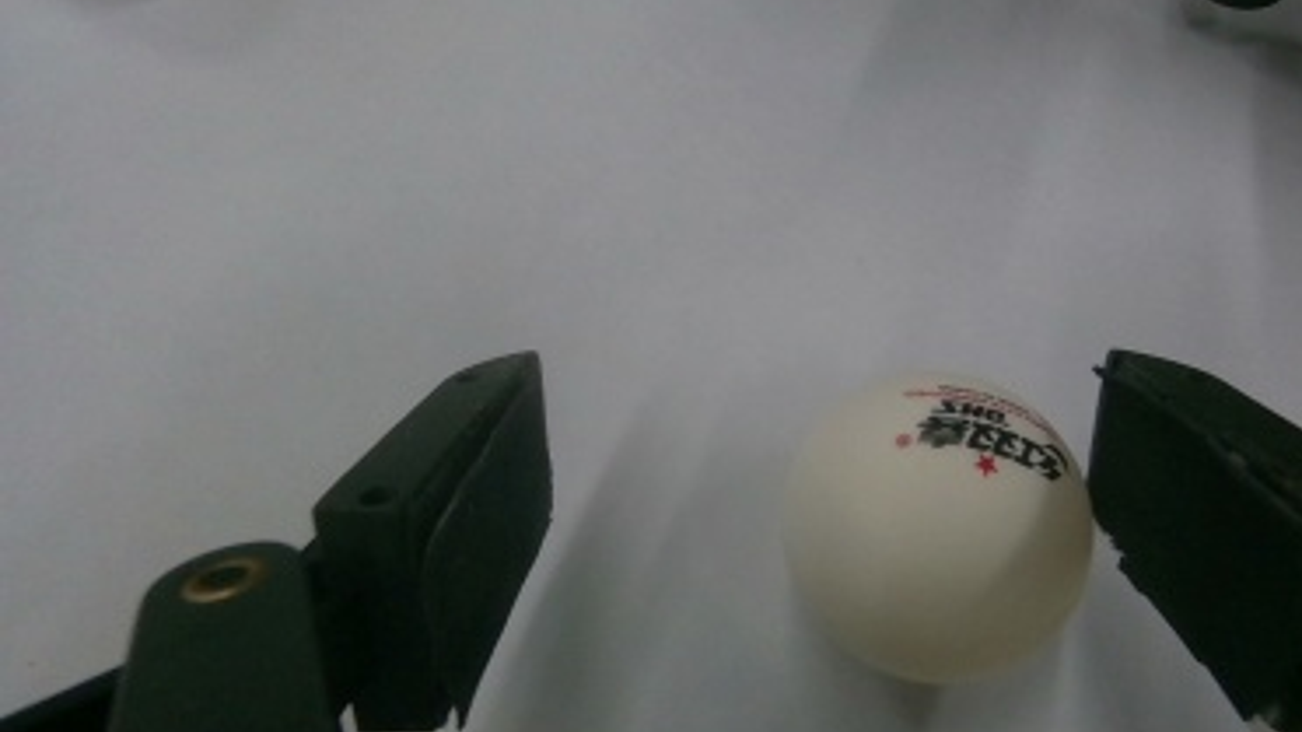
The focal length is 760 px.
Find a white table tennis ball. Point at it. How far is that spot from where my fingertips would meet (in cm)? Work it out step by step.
Where the fingertips would meet: at (807, 401), depth ~ 11.4 cm
White table tennis ball: at (939, 513), depth ~ 8.6 cm
Forward = object depth - fingertip depth = 8.6 - 11.4 = -2.8 cm
Right of the fingertips ~ 1.3 cm
Down from the fingertips ~ 1.1 cm
Total distance = sqrt(forward**2 + right**2 + down**2) = sqrt((-2.8)**2 + 1.3**2 + 1.1**2) = 3.3 cm
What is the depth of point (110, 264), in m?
0.14
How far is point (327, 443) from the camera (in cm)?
12.5
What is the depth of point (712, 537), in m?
0.12
